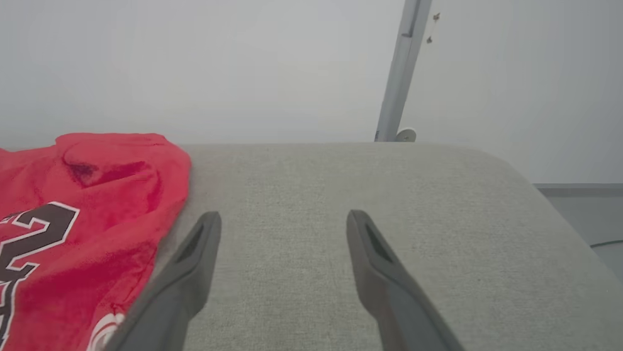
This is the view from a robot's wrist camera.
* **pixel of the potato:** Not in the image
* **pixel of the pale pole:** 410,40
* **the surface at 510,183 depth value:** 41.7 cm
